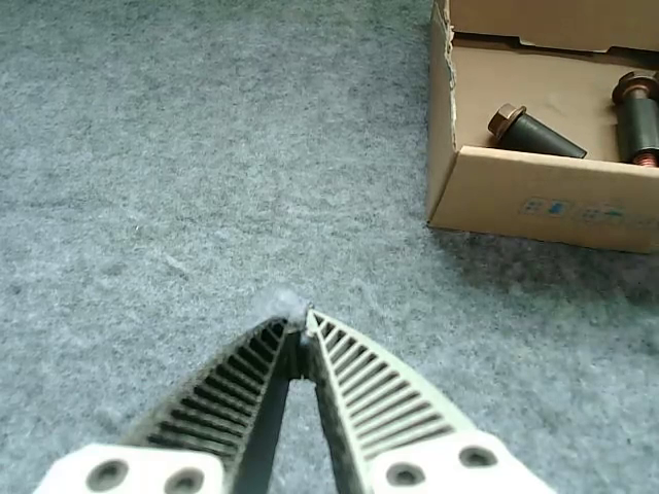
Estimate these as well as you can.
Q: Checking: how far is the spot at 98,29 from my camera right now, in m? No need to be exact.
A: 0.27
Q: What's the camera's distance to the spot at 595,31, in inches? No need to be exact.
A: 10
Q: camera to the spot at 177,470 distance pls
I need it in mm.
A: 72
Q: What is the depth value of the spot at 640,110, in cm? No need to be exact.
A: 23
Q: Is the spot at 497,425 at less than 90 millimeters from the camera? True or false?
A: false
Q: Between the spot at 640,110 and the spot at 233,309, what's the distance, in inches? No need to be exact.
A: 8
